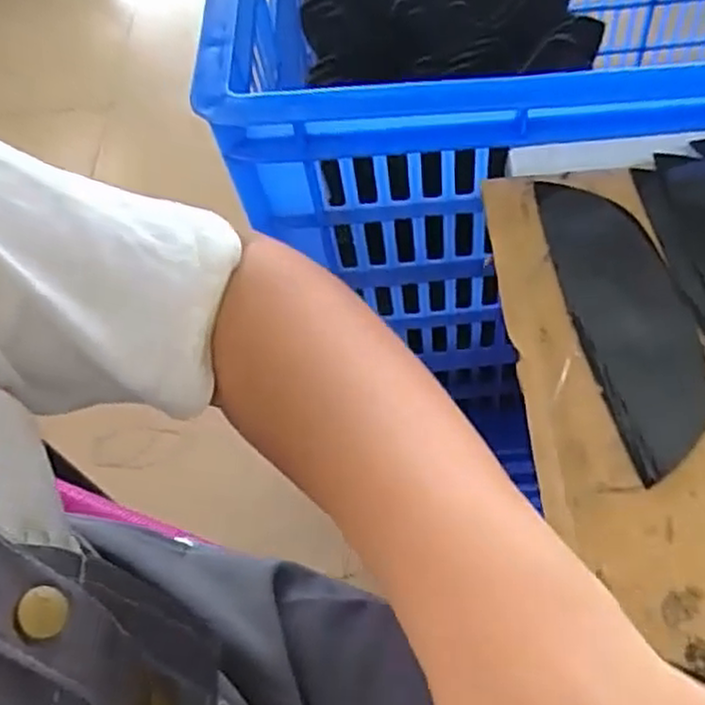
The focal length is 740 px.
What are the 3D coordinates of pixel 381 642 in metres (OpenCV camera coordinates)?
(0.017, 0.162, 0.430)

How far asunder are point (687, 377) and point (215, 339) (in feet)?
0.603

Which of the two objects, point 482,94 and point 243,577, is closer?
point 482,94

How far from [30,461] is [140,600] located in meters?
0.068

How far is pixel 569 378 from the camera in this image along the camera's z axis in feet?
0.948

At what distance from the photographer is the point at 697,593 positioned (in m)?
0.247

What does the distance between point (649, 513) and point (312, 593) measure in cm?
24.1

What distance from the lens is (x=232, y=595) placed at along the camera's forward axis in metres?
0.419

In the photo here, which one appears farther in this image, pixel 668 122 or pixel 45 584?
pixel 668 122

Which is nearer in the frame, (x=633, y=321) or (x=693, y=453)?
(x=693, y=453)

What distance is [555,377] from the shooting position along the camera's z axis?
0.951ft

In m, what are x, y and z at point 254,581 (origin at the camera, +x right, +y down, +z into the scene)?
(-0.053, 0.127, 0.429)

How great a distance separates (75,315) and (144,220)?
0.147 ft

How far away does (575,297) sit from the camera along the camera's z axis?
31.1cm

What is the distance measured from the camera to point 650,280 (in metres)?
0.304

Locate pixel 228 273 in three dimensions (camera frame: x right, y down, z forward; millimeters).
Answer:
(-46, -30, 285)

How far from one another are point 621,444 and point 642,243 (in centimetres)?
9.5

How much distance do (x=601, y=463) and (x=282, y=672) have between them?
0.214 meters

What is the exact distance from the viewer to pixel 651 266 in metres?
0.308

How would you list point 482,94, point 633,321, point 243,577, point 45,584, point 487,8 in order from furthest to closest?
point 487,8 → point 243,577 → point 482,94 → point 633,321 → point 45,584

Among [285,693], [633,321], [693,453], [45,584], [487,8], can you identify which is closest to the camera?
[45,584]

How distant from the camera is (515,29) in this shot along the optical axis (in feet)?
2.291

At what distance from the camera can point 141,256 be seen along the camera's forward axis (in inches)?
10.54
